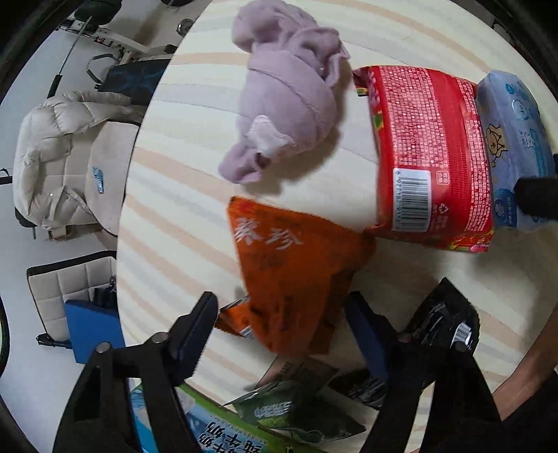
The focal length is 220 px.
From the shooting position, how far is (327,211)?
100mm

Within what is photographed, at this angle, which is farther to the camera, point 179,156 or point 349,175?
point 179,156

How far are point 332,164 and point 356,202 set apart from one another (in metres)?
0.021

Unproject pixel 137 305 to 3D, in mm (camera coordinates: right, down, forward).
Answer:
(-137, 67, 167)

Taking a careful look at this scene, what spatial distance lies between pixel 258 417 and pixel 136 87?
1.328 metres

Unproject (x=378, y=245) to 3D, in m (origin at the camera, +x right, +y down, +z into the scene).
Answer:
(0.050, 0.005, 0.099)

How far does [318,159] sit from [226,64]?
0.084 metres

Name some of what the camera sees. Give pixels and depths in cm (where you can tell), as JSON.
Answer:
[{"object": "crumpled lilac garment", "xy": [286, 94], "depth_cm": 6.7}, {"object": "round striped table", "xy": [181, 209], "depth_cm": 12.5}, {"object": "light blue tissue pack", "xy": [513, 146]}, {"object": "beige puffer jacket", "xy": [59, 153]}, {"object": "green-blue box", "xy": [216, 429]}, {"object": "blue box", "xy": [94, 328]}]

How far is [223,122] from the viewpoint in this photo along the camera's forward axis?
10.6 cm

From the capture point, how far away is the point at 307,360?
0.410 ft

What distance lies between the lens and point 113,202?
1.882 ft

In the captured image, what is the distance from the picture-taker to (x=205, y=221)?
12.2 cm

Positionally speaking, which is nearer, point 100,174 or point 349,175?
point 349,175

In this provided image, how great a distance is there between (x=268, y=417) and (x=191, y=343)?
0.087 metres

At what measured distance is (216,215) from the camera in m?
0.119

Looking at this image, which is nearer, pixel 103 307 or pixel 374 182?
pixel 374 182

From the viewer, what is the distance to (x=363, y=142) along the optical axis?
88 mm

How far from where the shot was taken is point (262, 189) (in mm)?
108
